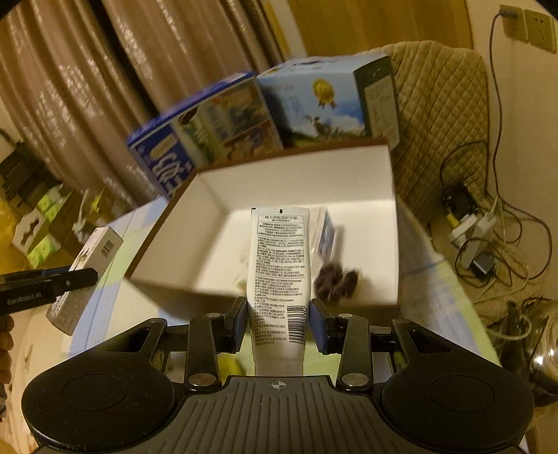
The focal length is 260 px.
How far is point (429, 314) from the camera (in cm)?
26.6
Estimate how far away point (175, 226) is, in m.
0.415
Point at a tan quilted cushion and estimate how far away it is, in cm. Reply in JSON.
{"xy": [440, 82], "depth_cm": 47.8}
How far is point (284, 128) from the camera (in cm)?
55.3
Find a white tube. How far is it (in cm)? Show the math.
Position in the image: (278, 286)
Opposite edges: (246, 291), (310, 291)
Apparent size = 310 - 246 = 64 px
Actual size ≈ 3.6 cm
Depth = focal length × actual size / apparent size = 260 × 3.6 / 64 = 14.6 cm
